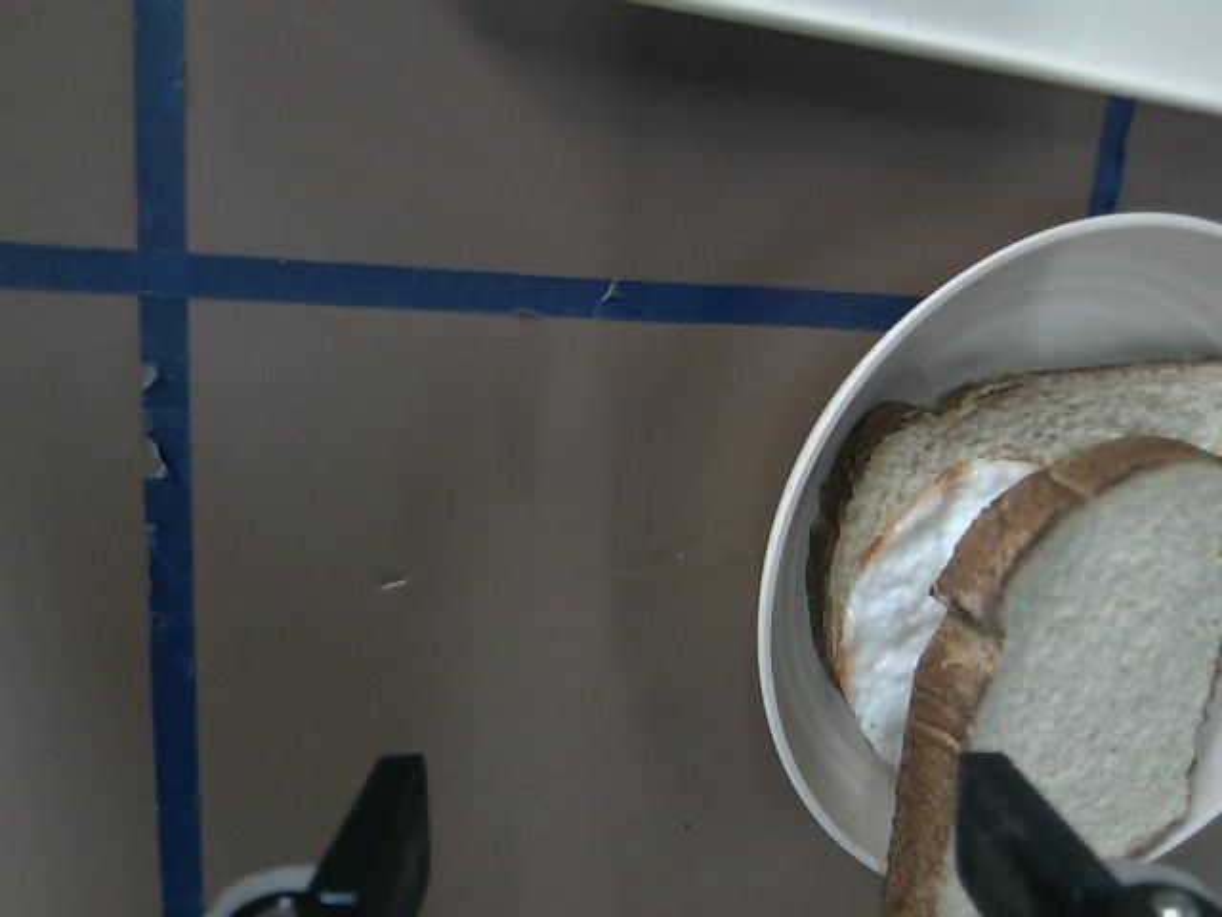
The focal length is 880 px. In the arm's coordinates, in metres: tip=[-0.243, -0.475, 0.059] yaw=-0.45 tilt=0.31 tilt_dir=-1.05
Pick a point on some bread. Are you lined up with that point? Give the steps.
Bread: at (1072, 658)
Spot straight below the gripper: (600, 623)
Error right in the image: about 0.094 m
Error up in the image: about 0.005 m (measured in the arm's xy plane; from this camera angle, the point appears below the landing spot)
Image right, in the arm's axes = (cos(yaw), sin(yaw)) = (cos(-0.45), sin(-0.45)) = (0.900, -0.435)
Image up, in the arm's axes = (-sin(yaw), cos(yaw)) = (0.435, 0.900)
Move = error right * image right + error up * image up = 0.094 * (0.900, -0.435) + 0.005 * (0.435, 0.900) = (0.087, -0.036) m
Target = tip + move = (-0.243, -0.475) + (0.087, -0.036) = (-0.156, -0.511) m
Length of the move = sqrt(0.087^2 + (-0.036)^2) = 0.094 m
Lined up (within 0.02 m)? 0.094 >= 0.02, so no
